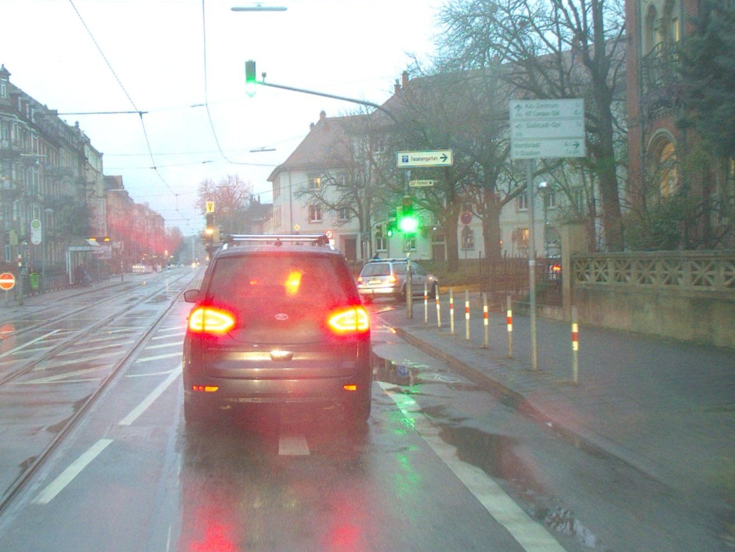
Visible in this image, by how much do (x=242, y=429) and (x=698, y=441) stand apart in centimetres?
388

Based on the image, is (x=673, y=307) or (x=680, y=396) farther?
(x=673, y=307)

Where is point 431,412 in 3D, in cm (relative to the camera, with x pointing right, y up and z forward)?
(67, -137, 975)

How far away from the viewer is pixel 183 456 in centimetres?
781

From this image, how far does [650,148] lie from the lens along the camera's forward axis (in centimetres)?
2481

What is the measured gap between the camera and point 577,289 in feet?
63.7

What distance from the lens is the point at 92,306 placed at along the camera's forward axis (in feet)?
115

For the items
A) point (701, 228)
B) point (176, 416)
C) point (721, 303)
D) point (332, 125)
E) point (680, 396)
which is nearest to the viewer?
point (176, 416)

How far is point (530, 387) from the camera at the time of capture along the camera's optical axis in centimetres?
1099

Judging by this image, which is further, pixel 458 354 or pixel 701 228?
pixel 701 228

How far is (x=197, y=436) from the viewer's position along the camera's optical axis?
784cm

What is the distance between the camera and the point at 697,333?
14.8m

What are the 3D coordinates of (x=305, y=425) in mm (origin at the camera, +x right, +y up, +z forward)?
(-575, -1312, 8456)

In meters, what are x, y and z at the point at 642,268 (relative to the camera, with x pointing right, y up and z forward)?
(4.89, 0.14, 16.64)

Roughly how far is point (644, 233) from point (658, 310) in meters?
8.91

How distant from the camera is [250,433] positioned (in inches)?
313

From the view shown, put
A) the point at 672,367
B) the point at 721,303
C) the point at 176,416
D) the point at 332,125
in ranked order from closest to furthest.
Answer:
the point at 176,416 < the point at 672,367 < the point at 721,303 < the point at 332,125

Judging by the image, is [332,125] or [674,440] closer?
[674,440]

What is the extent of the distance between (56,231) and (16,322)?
3.66 meters

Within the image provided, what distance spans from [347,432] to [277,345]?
0.98 metres

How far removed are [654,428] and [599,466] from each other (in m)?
1.40

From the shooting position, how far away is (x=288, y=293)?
26.7ft

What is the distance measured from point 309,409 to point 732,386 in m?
5.16
